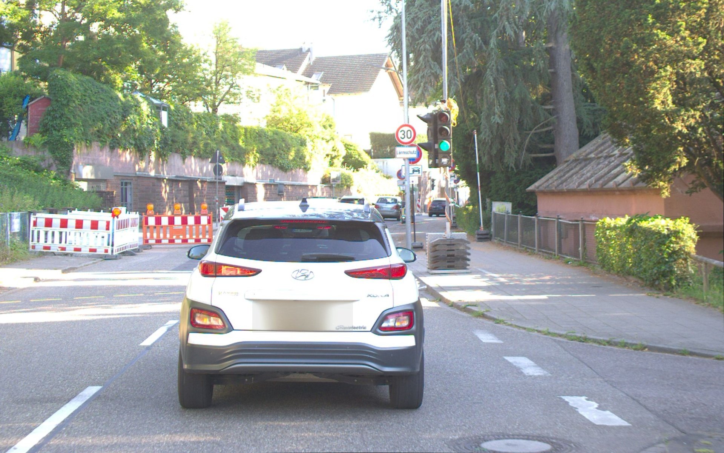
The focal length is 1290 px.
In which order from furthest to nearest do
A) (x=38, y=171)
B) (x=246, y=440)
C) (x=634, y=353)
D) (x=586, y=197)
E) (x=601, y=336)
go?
(x=38, y=171) → (x=586, y=197) → (x=601, y=336) → (x=634, y=353) → (x=246, y=440)

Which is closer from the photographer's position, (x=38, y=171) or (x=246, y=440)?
(x=246, y=440)

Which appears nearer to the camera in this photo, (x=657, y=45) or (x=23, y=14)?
(x=657, y=45)

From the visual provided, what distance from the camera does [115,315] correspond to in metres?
17.7

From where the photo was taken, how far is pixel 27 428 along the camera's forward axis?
29.3 ft

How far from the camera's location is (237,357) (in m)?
8.61

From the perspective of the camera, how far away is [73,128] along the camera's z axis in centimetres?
5056

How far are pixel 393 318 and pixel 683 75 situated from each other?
1237 centimetres

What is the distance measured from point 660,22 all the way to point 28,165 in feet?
112

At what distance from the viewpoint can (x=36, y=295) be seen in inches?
850

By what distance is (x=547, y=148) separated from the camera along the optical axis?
41400 millimetres

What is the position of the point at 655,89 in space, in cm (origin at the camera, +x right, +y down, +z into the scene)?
(462, -204, 2014)

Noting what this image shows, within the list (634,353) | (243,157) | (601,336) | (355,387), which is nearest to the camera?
(355,387)

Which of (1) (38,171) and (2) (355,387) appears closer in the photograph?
(2) (355,387)

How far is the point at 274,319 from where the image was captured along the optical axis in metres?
8.65

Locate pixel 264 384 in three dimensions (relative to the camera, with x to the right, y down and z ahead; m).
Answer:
(-0.64, 1.08, 8.66)

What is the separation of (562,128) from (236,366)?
3640 centimetres

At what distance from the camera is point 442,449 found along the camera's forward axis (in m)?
8.28

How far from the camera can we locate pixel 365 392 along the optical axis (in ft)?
29.9

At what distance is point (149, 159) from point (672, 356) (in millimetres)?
45856

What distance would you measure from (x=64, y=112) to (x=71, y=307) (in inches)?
1291

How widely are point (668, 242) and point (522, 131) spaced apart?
1920 cm

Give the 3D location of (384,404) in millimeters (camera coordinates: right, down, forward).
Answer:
(181, 1346, 9599)
